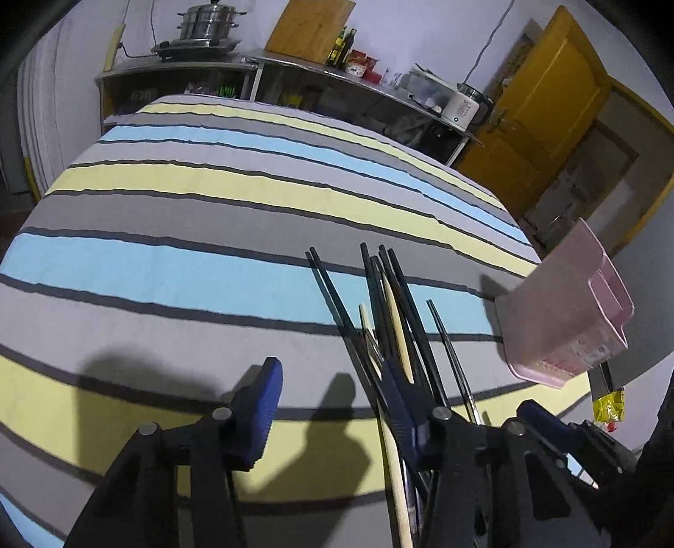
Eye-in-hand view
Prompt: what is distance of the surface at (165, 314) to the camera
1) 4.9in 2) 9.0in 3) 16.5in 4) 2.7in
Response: 1

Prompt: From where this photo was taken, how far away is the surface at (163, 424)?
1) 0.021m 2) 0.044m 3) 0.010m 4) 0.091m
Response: 4

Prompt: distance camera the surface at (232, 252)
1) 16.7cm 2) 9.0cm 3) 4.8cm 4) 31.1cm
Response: 1

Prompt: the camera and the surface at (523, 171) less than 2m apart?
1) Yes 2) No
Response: 1

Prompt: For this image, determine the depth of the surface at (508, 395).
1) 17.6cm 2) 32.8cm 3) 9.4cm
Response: 1

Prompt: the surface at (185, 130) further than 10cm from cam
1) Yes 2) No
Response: 1

